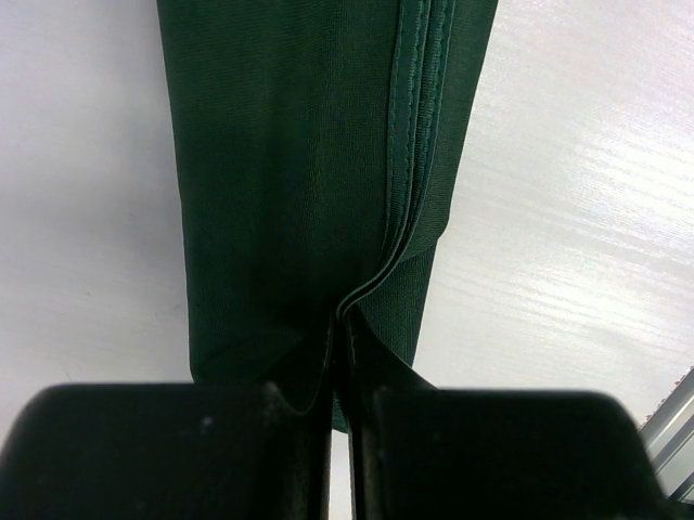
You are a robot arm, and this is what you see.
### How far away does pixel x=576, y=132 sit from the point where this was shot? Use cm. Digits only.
13.6

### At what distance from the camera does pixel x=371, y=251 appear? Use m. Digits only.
0.136

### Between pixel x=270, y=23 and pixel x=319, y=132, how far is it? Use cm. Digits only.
3.0

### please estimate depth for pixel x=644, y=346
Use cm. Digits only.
18.1

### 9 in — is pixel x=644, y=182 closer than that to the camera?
Yep

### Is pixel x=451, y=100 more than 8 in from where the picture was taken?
Nope

